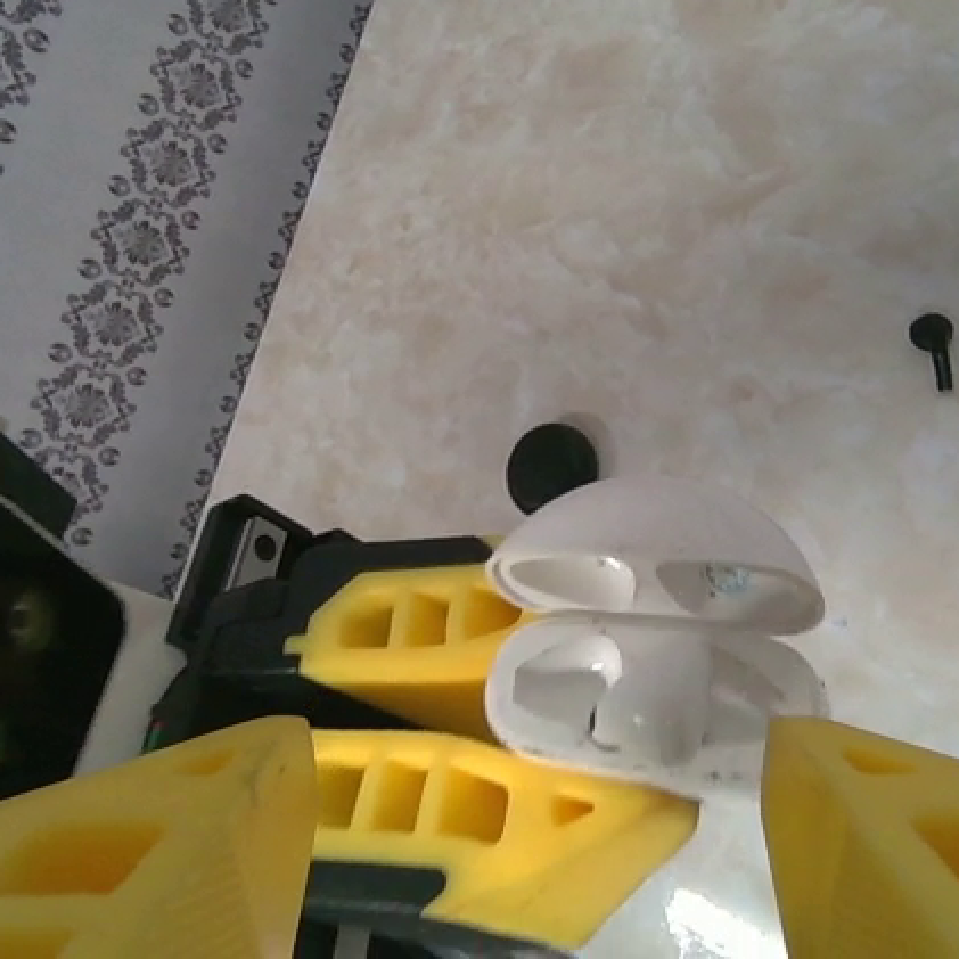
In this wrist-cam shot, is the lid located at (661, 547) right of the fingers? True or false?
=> True.
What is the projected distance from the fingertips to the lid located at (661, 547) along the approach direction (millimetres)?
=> ~31 millimetres.
